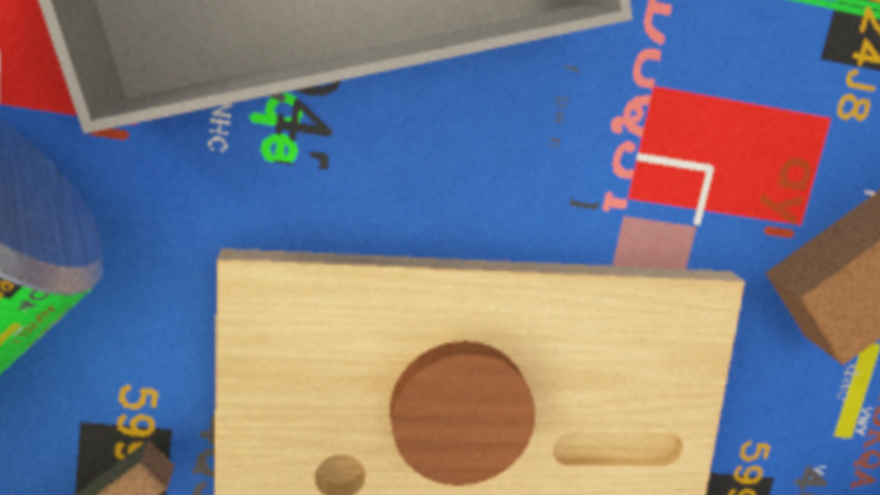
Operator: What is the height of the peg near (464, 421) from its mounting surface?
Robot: 11 mm
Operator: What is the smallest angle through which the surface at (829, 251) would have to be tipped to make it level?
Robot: 90 deg
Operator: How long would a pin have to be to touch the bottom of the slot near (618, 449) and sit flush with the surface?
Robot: 6 mm
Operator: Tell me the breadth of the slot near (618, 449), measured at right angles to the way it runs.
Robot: 12 mm
